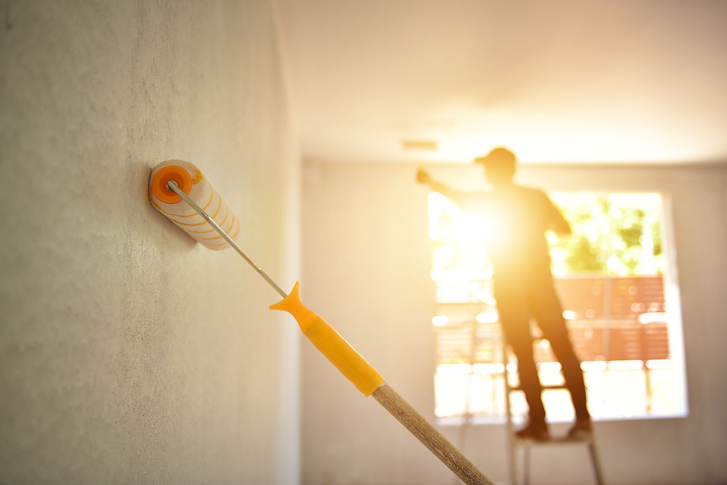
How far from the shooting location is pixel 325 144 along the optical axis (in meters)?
3.40

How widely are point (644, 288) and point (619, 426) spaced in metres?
1.38

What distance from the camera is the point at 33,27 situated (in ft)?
0.87

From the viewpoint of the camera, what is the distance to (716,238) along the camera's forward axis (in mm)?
3988

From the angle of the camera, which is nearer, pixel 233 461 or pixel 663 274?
pixel 233 461

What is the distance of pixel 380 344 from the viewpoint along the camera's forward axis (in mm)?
3727

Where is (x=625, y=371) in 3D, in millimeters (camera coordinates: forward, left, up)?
(4566, -2602, -1276)

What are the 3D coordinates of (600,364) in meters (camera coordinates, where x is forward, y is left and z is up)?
(4.63, -2.38, -1.23)

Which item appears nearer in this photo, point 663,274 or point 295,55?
point 295,55

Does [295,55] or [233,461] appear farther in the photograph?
[295,55]

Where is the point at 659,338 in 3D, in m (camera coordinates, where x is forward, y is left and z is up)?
(4.36, -2.81, -0.91)

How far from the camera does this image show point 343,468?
3617mm

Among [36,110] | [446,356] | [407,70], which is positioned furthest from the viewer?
[446,356]

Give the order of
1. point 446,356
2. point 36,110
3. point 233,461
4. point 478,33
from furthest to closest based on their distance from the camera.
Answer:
point 446,356 > point 478,33 > point 233,461 > point 36,110

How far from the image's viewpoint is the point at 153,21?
18.5 inches

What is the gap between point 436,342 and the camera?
3.89 meters

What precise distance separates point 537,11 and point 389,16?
21.6 inches

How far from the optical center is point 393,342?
374 cm

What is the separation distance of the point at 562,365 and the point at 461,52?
1.62 m

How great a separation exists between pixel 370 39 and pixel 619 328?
12.9 feet

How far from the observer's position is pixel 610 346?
4.54 meters

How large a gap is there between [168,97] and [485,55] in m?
1.86

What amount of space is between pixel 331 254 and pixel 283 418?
197 cm
